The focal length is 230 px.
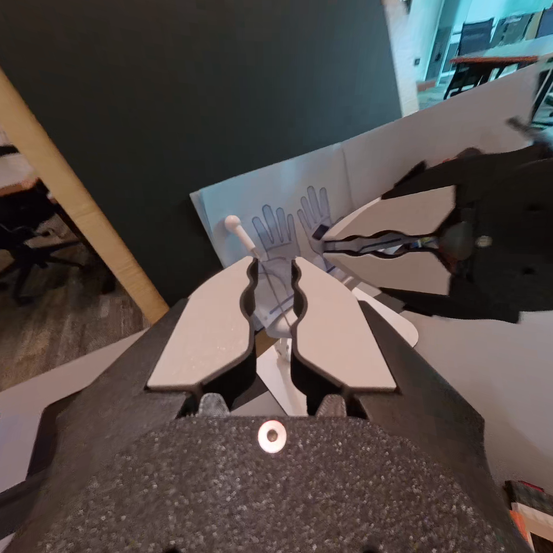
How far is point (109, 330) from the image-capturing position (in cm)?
134.2

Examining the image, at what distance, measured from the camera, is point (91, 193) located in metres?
0.116

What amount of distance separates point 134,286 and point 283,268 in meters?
0.100

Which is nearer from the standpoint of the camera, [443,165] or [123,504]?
[123,504]

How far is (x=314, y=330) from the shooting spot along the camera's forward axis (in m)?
0.080

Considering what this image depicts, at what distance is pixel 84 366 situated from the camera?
0.374m

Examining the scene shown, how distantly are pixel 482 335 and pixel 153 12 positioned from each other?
18.67 inches

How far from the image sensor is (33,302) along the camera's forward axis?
1.591 m

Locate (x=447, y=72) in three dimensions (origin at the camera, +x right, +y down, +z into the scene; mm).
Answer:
(3469, -4148, 4716)

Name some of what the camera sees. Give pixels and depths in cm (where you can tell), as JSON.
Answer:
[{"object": "white book stand", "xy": [398, 326]}, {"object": "wooden post", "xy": [60, 194], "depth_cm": 11.1}, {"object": "light blue instruction booklet", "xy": [278, 233], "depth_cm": 17.5}, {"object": "dark panel", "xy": [179, 119], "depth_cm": 13.3}, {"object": "white knob", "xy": [236, 224], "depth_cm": 15.0}, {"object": "pale table", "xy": [478, 374], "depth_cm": 29.7}]

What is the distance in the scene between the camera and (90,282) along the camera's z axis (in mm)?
1674

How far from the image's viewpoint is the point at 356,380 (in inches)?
2.55

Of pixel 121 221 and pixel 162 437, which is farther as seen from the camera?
pixel 121 221

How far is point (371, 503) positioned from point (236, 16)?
0.230m

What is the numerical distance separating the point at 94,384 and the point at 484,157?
191 mm

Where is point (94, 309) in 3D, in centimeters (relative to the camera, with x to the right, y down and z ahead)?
(-115.5, 21.0, 147.6)

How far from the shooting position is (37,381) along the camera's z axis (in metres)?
0.363

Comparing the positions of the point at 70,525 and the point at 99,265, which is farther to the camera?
the point at 99,265
